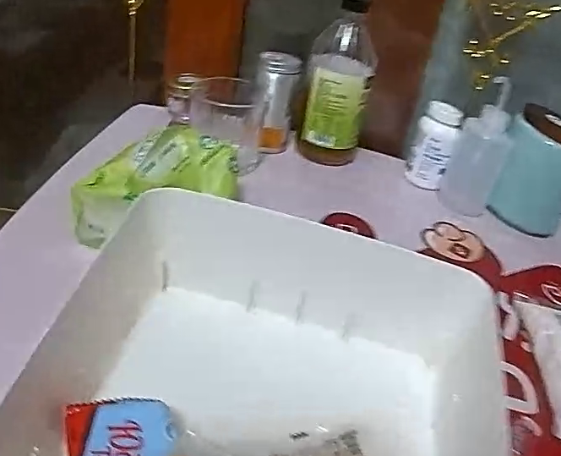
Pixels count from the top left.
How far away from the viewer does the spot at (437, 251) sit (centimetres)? ~51.2 centimetres
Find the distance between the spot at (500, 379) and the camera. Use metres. ~0.264 metres
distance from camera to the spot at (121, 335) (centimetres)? ~33.5 centimetres
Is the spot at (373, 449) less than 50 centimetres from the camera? yep
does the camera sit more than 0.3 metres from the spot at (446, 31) yep
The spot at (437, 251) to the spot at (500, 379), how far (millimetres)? ~257 millimetres
